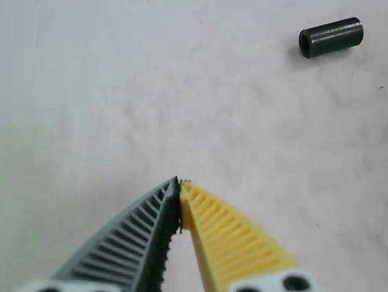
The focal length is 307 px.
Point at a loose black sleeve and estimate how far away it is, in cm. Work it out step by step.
Pixel: (331, 36)
Opposite edges: (327, 23), (335, 51)
Size in pixels = √((335 − 327)² + (51 − 23)²) = 29 px
Real size ≈ 1.8 cm
Depth = focal length × real size ÷ size in pixels = 307 × 1.8 ÷ 29 = 19.1 cm
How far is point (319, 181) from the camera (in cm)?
16.8
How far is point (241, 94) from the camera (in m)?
0.195
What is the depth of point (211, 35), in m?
0.217
